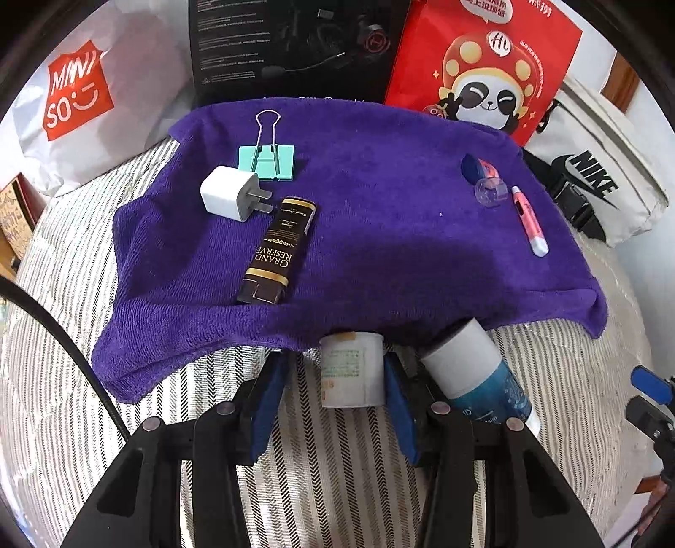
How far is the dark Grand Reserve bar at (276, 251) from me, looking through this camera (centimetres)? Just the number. 13.4
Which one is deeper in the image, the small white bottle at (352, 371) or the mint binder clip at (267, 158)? mint binder clip
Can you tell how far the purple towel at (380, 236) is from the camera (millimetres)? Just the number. 162
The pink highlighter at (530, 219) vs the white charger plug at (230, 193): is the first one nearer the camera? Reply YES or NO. NO
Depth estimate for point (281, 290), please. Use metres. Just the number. 0.125
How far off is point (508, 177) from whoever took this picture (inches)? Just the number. 8.6
